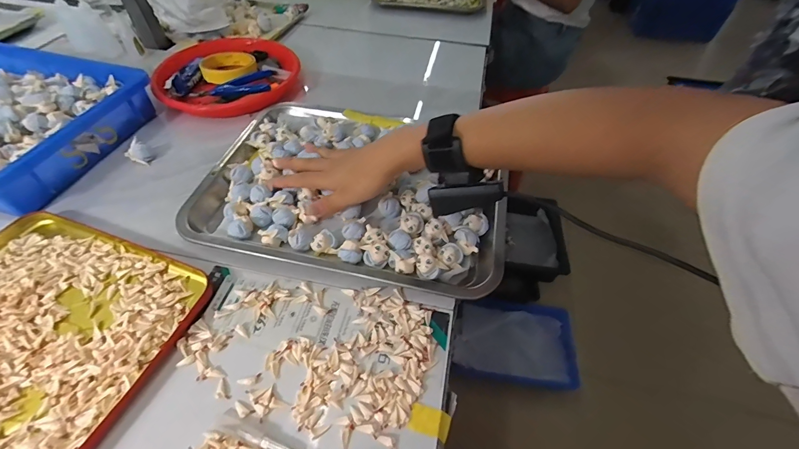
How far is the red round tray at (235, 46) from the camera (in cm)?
57.7
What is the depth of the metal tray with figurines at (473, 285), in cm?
43.8
